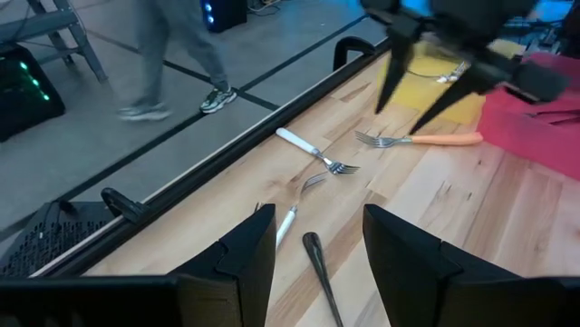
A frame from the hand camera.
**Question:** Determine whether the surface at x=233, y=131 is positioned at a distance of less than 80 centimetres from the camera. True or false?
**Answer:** False

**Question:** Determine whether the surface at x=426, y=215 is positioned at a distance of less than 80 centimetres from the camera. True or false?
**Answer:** True

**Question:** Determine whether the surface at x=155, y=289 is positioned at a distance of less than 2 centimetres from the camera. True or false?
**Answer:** False

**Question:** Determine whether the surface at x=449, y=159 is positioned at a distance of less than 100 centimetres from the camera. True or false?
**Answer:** True

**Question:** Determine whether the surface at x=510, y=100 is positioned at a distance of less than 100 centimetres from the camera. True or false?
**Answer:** True

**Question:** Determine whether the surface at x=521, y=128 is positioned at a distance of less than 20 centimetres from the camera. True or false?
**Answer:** False

